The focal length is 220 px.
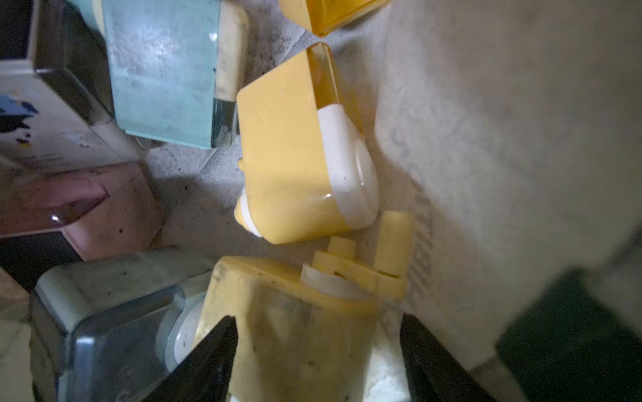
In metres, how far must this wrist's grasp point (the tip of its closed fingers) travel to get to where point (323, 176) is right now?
0.060

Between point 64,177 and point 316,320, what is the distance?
176mm

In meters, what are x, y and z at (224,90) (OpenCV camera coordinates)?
(-0.052, -0.056, 0.125)

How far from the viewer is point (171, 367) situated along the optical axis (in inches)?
4.91

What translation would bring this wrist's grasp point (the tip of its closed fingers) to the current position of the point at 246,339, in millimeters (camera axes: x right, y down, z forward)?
(-33, 7, 4)

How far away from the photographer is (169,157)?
0.615 ft

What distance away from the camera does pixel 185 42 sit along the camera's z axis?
0.110 metres

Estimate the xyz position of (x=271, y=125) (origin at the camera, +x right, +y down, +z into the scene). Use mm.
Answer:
(-24, -34, 112)

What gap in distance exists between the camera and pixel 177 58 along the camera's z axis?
0.370 ft

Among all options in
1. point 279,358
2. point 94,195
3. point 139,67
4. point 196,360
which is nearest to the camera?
point 196,360

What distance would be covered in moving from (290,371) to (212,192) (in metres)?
0.143

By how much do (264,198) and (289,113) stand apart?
40 millimetres

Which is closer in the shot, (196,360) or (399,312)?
(196,360)

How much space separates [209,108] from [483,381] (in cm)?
19.0

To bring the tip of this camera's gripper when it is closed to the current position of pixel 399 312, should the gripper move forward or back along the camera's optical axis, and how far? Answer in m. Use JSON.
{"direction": "forward", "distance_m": 0.029}

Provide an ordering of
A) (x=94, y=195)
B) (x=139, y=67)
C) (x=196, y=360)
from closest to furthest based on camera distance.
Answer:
1. (x=196, y=360)
2. (x=139, y=67)
3. (x=94, y=195)

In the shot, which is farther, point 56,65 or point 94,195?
point 94,195

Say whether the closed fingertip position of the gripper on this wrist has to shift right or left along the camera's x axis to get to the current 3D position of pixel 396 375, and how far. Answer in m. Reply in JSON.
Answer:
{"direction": "right", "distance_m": 0.041}

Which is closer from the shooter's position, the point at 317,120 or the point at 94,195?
the point at 317,120

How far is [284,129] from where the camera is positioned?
4.28 inches

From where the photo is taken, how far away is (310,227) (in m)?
0.111

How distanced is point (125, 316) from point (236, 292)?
5.8 cm

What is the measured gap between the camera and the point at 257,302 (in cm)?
10.0

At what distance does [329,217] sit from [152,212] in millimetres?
171

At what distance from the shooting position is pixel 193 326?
0.408 feet

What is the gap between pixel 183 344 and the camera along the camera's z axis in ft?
0.404

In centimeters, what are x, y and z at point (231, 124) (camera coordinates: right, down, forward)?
(-5.5, -4.4, 14.2)
